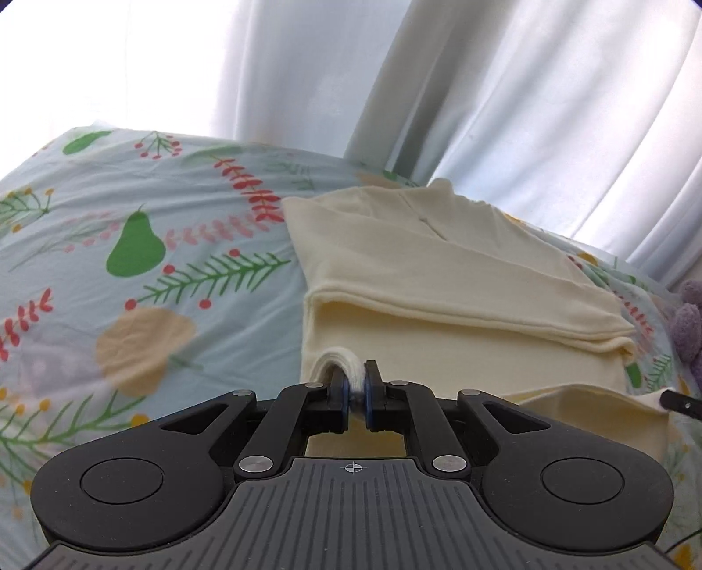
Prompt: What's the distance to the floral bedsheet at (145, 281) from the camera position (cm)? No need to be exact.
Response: 23 centimeters.

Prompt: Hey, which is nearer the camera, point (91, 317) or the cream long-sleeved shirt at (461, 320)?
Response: Point (91, 317).

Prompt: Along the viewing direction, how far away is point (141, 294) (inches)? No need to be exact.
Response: 9 inches.

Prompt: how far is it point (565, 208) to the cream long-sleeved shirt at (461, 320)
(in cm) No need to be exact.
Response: 44 centimeters.

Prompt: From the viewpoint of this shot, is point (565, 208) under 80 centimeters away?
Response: Yep.

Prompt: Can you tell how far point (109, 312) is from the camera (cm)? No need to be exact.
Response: 20 centimeters.

